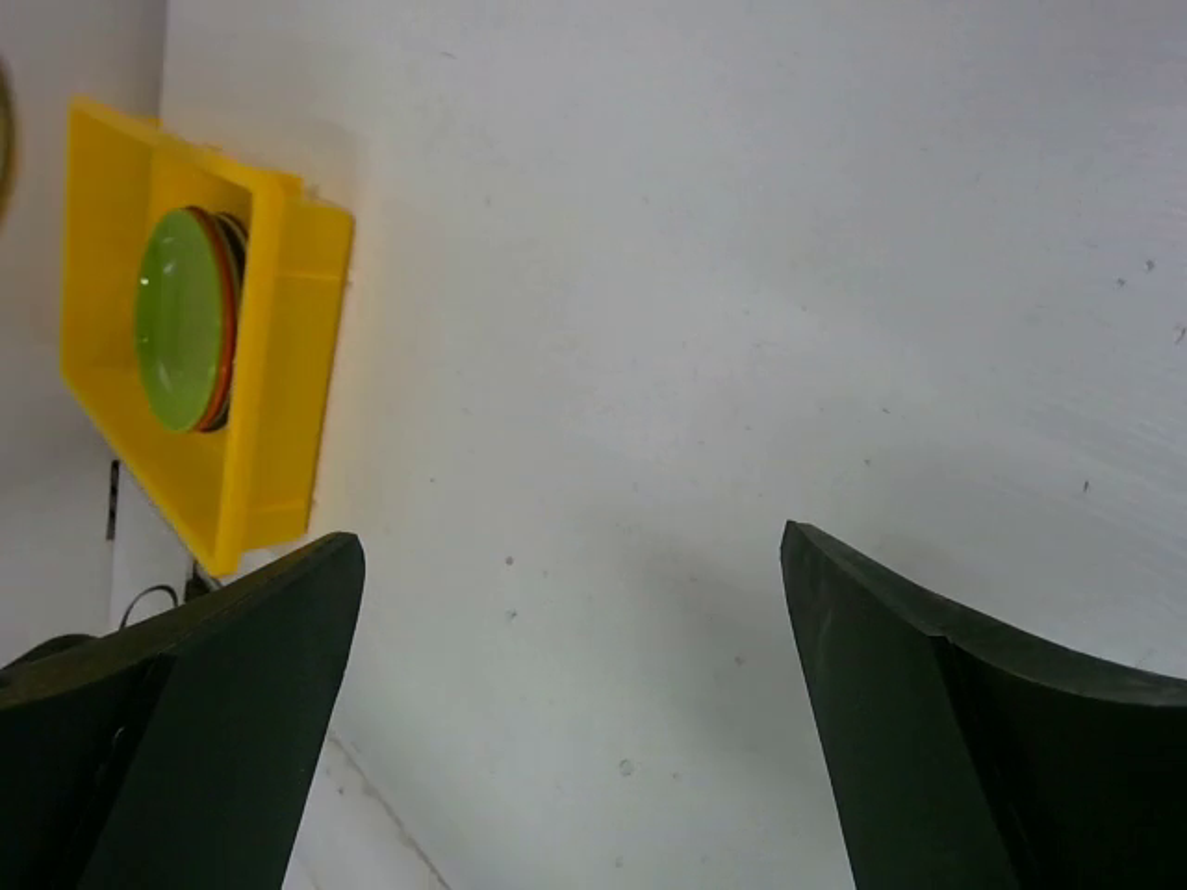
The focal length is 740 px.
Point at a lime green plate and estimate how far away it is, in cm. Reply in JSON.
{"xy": [178, 297], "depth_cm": 48.9}
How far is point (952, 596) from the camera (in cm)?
22.0
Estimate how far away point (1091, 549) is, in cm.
19.5
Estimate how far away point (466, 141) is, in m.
0.354
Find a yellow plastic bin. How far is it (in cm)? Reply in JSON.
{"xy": [232, 486], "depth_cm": 42.6}
